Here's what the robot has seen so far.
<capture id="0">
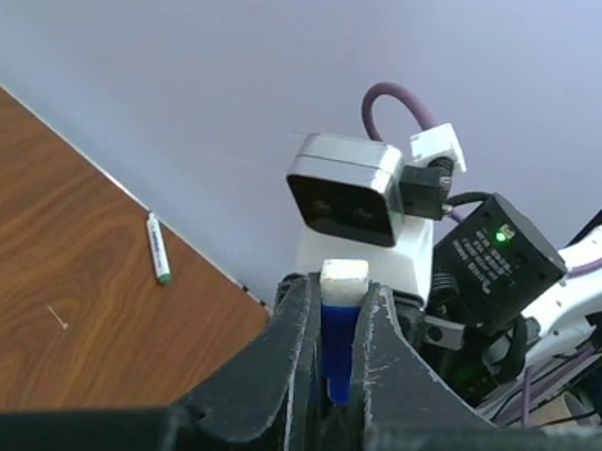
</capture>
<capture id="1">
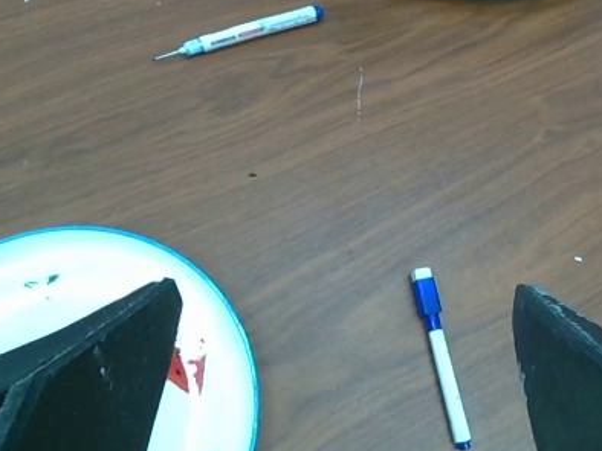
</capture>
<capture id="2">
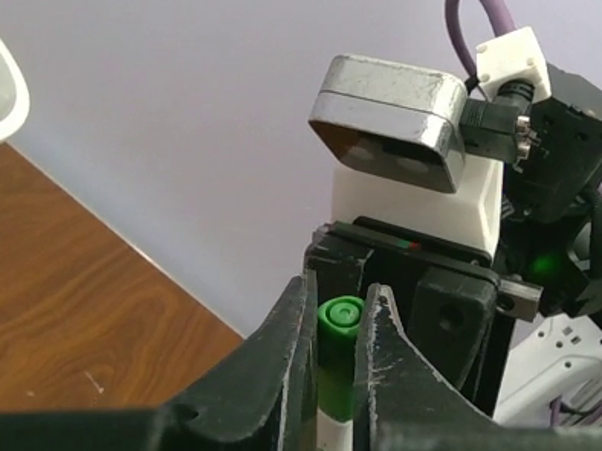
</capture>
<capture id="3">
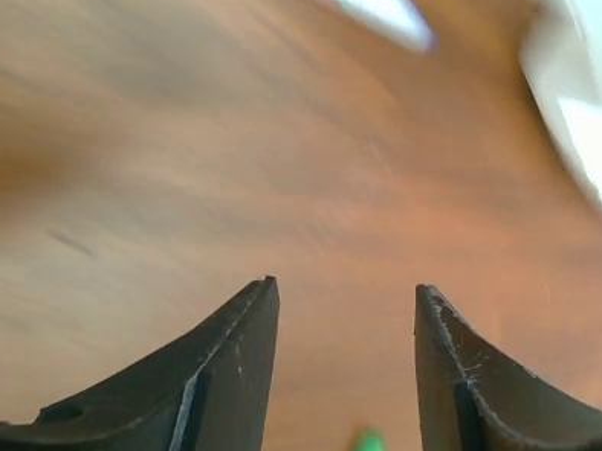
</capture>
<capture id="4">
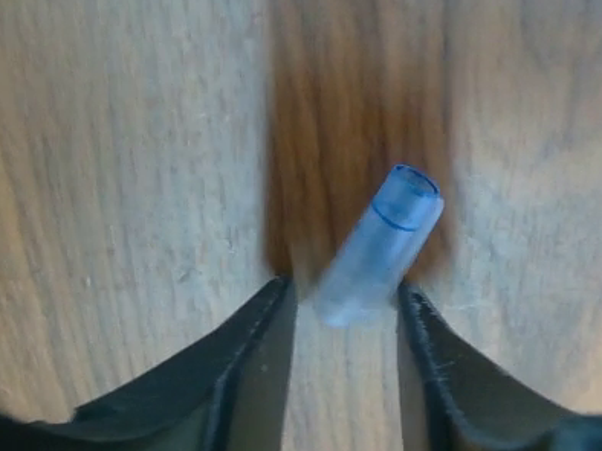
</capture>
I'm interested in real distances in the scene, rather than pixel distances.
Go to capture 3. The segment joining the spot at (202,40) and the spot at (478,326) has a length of 207mm.
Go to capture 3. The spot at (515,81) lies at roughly 265mm from the camera.
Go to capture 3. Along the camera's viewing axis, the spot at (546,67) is 235mm out.
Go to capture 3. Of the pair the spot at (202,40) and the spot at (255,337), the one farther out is the spot at (202,40).
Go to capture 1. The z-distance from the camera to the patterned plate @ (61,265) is 361mm.
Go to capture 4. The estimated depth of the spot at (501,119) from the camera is 128mm.
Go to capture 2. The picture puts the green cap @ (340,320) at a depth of 125mm.
